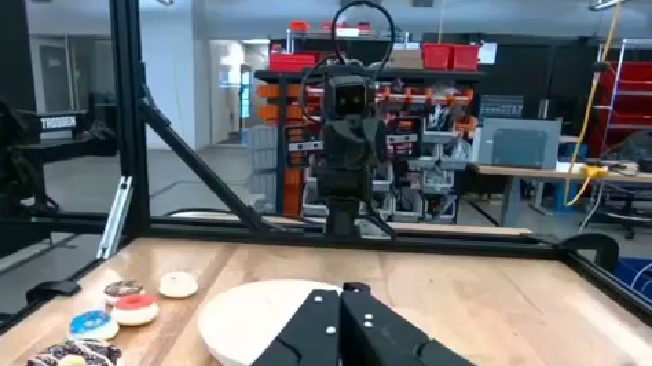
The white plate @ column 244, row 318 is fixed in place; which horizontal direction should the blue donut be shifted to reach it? Right
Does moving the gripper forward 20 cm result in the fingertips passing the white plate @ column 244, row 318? No
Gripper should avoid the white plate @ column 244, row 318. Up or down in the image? Up
